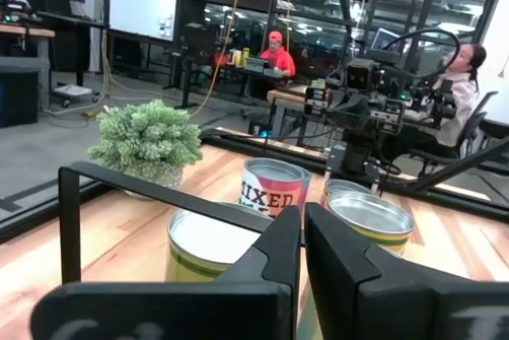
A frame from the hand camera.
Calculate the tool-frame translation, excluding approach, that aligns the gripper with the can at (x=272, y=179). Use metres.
Left by 0.01 metres, then down by 0.05 metres.
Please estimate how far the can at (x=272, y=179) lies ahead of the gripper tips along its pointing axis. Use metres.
0.14 metres.
